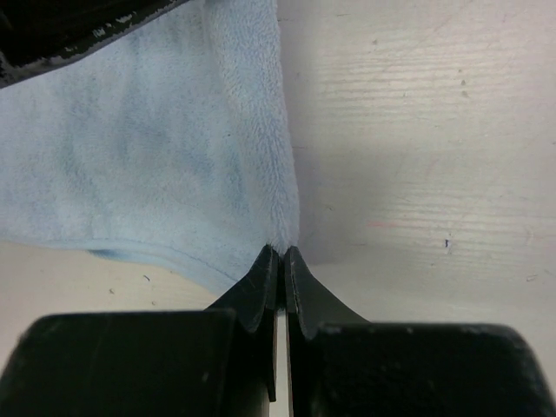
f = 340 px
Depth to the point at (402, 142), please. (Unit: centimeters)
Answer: 16.8
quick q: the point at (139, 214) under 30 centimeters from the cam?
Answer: yep
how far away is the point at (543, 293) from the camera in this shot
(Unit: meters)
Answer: 0.168
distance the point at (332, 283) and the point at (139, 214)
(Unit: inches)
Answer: 4.8
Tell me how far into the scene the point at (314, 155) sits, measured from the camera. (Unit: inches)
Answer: 7.0
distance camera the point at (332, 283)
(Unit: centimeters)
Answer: 19.2
